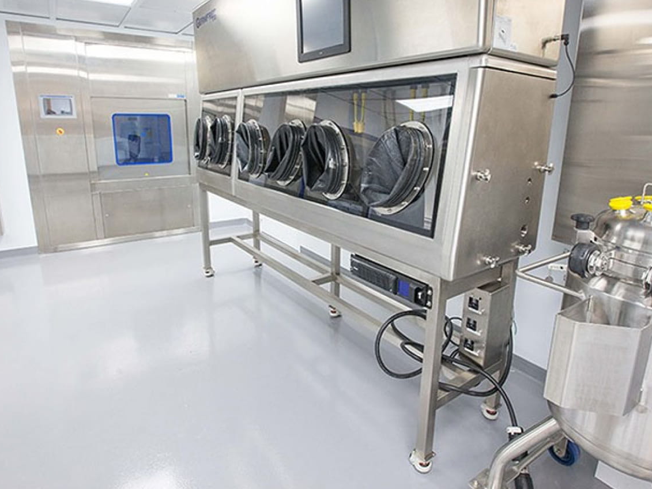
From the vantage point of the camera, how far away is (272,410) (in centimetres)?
217

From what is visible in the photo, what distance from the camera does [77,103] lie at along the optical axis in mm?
4569

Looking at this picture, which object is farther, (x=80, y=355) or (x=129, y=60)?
(x=129, y=60)

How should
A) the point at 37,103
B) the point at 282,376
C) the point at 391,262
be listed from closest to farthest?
the point at 391,262, the point at 282,376, the point at 37,103

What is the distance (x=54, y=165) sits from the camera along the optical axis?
15.0ft

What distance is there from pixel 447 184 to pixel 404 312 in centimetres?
87

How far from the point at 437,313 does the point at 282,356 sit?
4.44 feet

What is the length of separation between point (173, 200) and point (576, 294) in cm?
497

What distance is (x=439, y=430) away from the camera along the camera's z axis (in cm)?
199

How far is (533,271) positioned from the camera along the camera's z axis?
2.23 m

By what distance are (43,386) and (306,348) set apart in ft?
4.80

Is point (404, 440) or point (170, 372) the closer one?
point (404, 440)

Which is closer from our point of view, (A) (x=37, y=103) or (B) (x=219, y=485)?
(B) (x=219, y=485)

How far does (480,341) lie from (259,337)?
5.15ft

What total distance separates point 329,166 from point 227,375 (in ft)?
4.52

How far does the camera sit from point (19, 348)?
110 inches

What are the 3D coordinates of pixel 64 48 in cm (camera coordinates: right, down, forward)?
(-261, -197, 440)

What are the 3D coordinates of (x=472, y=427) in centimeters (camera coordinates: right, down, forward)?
(72, 89, 201)

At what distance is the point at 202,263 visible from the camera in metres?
4.35

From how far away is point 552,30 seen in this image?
1488mm

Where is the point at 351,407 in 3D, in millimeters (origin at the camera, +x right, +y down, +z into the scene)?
(135, 843, 2179)

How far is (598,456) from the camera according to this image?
112cm

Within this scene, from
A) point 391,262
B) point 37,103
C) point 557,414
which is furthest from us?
point 37,103
